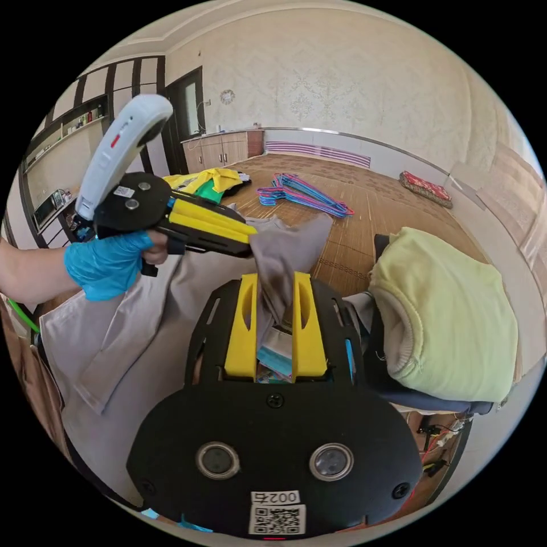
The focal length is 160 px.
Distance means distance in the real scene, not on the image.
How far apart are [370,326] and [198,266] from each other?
14.95 inches

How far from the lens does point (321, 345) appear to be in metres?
0.068

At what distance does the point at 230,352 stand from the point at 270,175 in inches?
46.55

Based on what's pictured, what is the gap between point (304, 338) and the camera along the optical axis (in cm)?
7.1

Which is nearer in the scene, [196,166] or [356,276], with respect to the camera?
[356,276]

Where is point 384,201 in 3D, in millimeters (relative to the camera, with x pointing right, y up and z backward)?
(692, 471, -797)

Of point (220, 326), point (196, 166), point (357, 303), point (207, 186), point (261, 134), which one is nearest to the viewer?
point (220, 326)

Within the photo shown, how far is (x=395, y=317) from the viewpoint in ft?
0.459

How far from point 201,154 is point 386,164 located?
2.598 m

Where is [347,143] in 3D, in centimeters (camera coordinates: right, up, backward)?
(92.3, 169.1, -146.7)

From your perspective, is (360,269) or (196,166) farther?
(196,166)

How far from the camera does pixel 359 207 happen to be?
681 mm

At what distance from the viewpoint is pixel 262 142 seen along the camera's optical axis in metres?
1.805

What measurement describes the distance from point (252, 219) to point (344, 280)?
0.349m

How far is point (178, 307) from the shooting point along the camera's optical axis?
0.267 metres

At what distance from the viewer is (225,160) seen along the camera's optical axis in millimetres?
1825

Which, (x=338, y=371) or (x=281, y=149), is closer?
(x=338, y=371)

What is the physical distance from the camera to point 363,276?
37.4 centimetres

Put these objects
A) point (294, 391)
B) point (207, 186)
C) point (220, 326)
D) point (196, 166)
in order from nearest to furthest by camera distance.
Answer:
point (294, 391)
point (220, 326)
point (207, 186)
point (196, 166)

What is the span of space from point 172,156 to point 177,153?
0.187 m

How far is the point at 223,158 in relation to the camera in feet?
5.926

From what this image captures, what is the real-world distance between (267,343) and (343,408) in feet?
0.740

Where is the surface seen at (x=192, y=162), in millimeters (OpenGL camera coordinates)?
(-1342, 1859, -1992)
